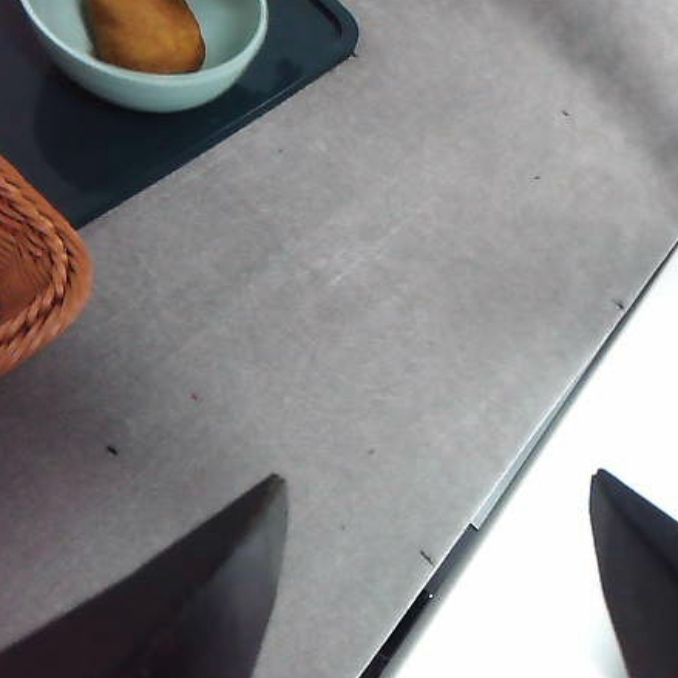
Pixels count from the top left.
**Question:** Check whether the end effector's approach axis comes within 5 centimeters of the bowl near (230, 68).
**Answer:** no

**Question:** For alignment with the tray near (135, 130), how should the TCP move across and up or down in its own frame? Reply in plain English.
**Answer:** Move the gripper 17.1 centimeters left and 3.5 centimeters up.

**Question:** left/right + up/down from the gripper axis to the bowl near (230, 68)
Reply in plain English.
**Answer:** You'd move 11.0 centimeters left and 6.7 centimeters up.

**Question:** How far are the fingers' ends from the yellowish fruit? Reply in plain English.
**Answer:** Something like 34.8 centimeters.

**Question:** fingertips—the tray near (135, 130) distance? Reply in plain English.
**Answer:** Distance is 34.7 centimeters.

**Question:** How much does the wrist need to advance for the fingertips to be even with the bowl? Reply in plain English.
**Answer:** Close to 28.5 centimeters.

